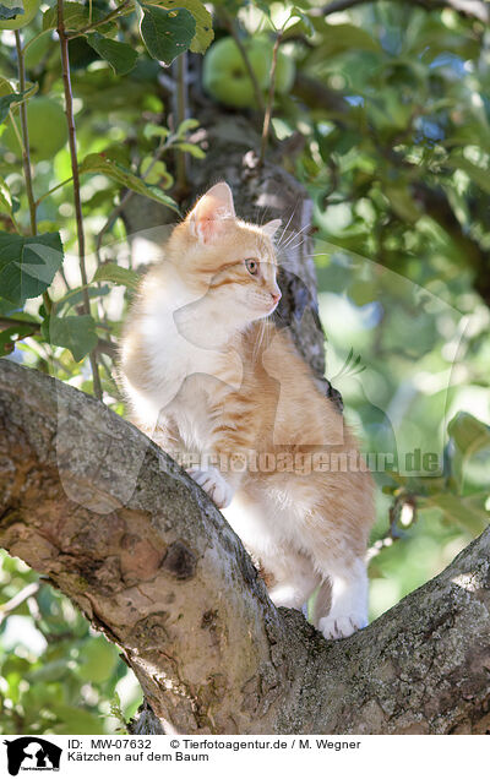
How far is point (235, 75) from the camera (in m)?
1.76
